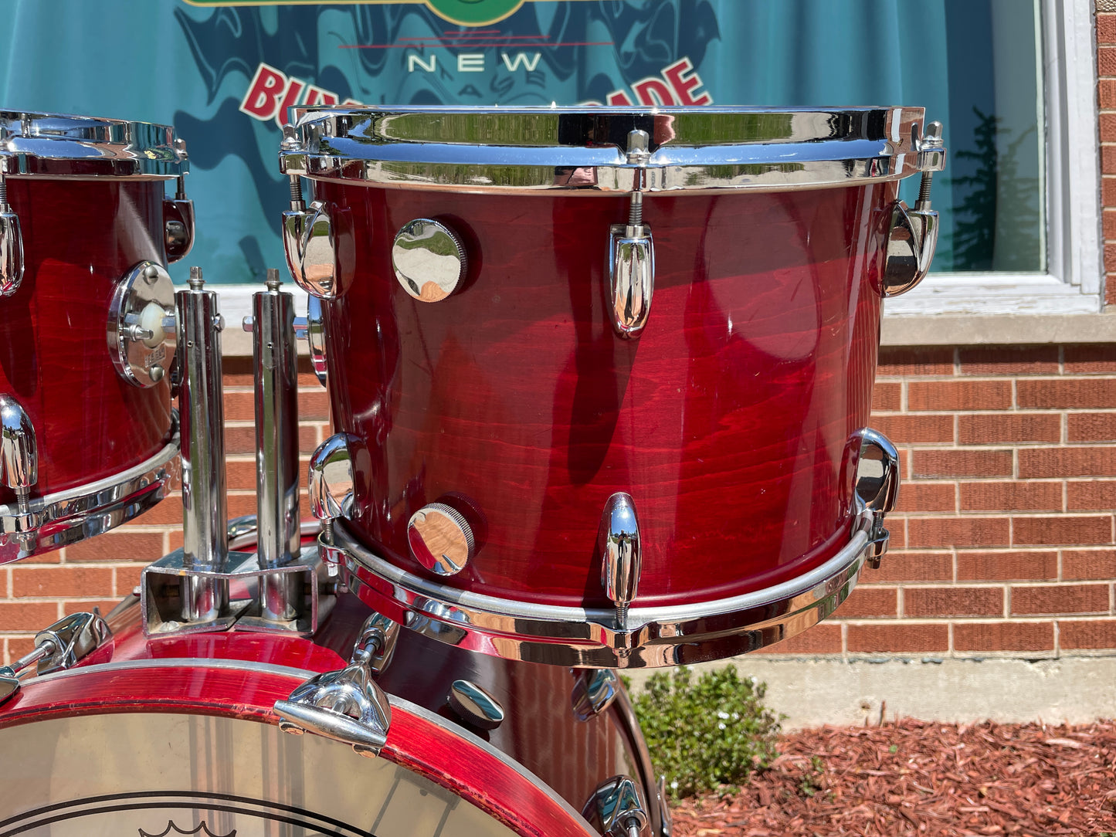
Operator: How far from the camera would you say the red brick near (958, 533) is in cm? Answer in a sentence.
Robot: The z-distance from the camera to the red brick near (958, 533) is 301 cm.
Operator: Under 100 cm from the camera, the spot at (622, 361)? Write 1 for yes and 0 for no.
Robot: 0
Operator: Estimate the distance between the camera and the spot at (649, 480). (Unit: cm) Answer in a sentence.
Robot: The scene depth at the spot at (649, 480) is 155 cm.
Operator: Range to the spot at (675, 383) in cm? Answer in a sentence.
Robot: In this image, the depth of the spot at (675, 383) is roughly 153 cm.
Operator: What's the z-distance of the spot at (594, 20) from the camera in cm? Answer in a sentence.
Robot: From the lens, the spot at (594, 20) is about 296 cm away.
